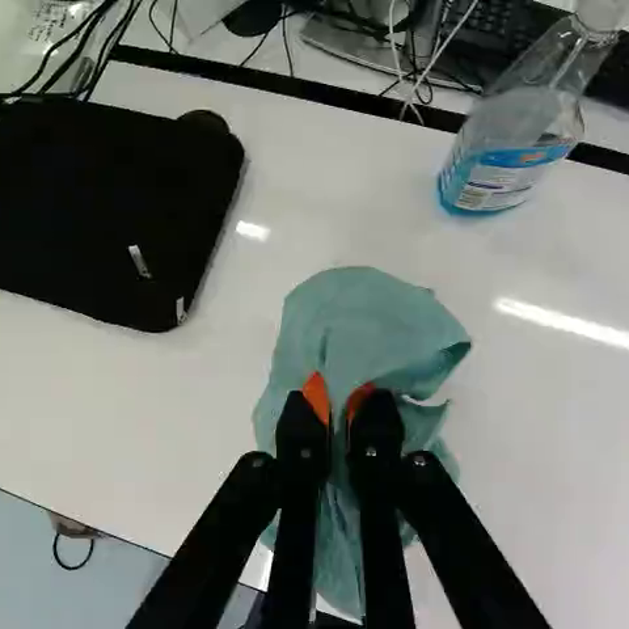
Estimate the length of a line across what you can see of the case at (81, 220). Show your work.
Real size ≈ 24.6 cm
Endpoints: (55, 304), (117, 107)
Size in the image = sqrt((117 - 55)^2 + (304 - 107)^2) = 207 px
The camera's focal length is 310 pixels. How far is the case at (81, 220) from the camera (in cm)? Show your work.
Depth = focal length * real size / size in the image = 310 * 24.6 / 207 = 36.8 cm
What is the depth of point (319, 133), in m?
0.409
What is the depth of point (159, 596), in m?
0.080
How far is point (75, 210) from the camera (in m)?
0.352
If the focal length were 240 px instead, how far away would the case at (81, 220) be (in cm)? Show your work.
Depth = focal length * real size / size in the image = 240 * 24.6 / 207 = 28.5 cm
